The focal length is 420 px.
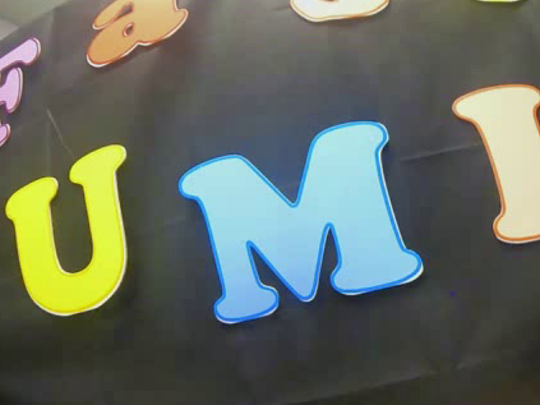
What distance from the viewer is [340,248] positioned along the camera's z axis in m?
0.62

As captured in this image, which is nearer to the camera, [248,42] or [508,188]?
[508,188]

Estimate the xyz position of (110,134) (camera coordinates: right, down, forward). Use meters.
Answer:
(-0.295, -0.154, 0.713)

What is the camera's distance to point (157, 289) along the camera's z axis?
2.160ft

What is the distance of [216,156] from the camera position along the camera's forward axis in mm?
673

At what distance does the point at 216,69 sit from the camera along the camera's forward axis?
0.70 metres

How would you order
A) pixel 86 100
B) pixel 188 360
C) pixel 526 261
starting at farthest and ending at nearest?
pixel 86 100
pixel 188 360
pixel 526 261

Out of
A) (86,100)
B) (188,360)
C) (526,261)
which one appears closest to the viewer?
(526,261)

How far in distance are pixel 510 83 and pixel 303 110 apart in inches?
14.01

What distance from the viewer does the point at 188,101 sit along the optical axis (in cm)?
69.6

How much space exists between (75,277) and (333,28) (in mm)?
674

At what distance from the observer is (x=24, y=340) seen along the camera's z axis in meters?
0.69

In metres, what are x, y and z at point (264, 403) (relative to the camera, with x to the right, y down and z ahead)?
(-0.018, 0.375, 0.607)

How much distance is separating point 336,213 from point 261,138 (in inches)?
7.33

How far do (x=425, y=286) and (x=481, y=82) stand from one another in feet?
1.33

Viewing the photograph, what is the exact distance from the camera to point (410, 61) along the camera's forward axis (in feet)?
2.08

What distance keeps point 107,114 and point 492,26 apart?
2.351 feet

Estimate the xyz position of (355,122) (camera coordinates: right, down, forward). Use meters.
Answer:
(0.130, -0.150, 0.638)

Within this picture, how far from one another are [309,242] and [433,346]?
274 mm

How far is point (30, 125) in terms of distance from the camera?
2.504ft

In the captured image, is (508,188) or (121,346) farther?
(121,346)

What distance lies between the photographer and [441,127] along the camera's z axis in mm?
609
